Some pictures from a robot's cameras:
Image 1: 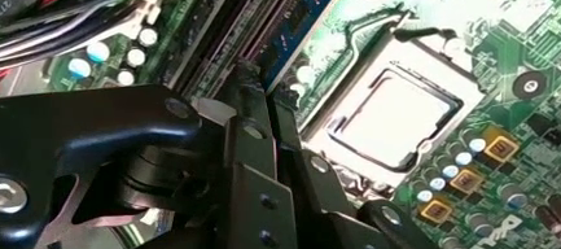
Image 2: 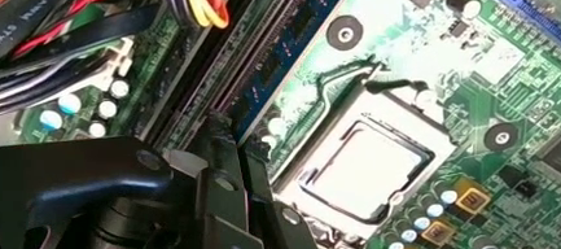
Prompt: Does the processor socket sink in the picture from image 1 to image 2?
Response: yes

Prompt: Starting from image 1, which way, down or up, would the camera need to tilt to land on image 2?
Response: up

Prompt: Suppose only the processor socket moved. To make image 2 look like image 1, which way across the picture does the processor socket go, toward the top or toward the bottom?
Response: toward the top

